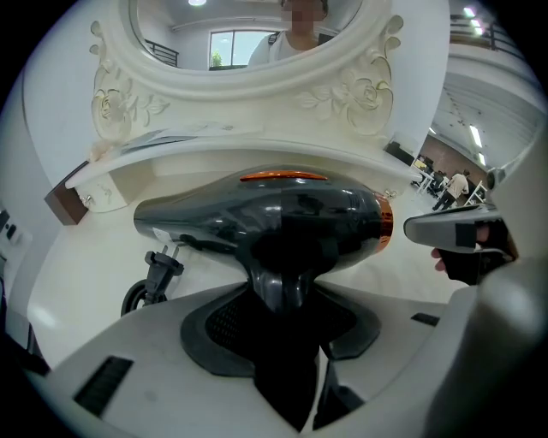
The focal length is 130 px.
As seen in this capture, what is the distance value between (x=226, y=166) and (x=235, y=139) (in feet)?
0.394

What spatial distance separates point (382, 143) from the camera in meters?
0.228

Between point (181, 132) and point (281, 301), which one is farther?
point (181, 132)

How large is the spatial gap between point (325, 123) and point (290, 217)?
24.1cm

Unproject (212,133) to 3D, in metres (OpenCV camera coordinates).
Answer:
(-0.078, -0.103, 0.132)

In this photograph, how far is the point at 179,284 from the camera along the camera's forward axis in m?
0.100

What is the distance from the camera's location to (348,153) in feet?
0.453

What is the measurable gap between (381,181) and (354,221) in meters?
0.172

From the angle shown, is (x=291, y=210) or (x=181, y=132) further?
(x=181, y=132)

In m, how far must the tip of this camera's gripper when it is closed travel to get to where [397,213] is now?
0.285

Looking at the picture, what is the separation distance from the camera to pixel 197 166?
0.228 metres

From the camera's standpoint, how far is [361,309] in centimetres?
5.1

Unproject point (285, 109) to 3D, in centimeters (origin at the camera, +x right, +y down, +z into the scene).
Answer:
(1.5, -18.6, 18.4)

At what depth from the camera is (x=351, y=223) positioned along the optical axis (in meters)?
0.070

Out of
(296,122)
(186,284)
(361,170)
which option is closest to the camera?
(186,284)

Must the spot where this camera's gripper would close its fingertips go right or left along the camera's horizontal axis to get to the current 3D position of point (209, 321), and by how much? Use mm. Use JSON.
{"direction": "left", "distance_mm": 40}

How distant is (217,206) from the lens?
7.2 centimetres

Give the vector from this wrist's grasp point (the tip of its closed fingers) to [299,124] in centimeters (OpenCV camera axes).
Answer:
(3.3, -22.3, 9.2)

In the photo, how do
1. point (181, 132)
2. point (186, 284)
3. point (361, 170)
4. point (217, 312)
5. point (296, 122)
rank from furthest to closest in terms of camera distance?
point (296, 122) > point (361, 170) > point (181, 132) > point (186, 284) > point (217, 312)

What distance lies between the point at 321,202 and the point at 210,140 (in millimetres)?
137

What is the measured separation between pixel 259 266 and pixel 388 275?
0.550 feet

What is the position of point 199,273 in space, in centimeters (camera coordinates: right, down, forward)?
(-7.5, 5.4, 11.1)

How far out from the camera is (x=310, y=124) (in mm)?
203

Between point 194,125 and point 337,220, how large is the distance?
0.229 metres

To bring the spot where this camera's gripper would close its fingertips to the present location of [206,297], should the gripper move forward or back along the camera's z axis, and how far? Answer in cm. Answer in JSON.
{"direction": "back", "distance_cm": 4.7}

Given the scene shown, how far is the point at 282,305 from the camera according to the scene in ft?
0.235

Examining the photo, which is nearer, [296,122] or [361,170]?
[361,170]
